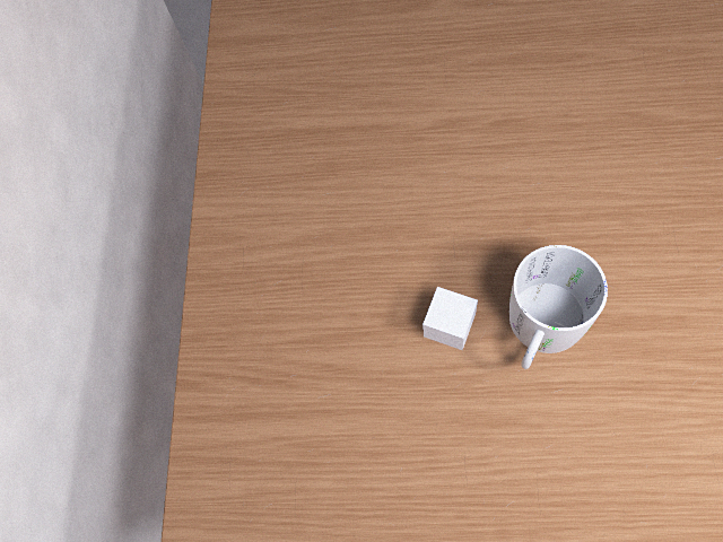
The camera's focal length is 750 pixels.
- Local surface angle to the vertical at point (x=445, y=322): 90 deg
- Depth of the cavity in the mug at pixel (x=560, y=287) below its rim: 10.1 cm
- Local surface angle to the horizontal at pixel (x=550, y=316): 0 deg
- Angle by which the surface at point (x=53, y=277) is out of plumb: 0 deg
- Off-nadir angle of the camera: 23 deg
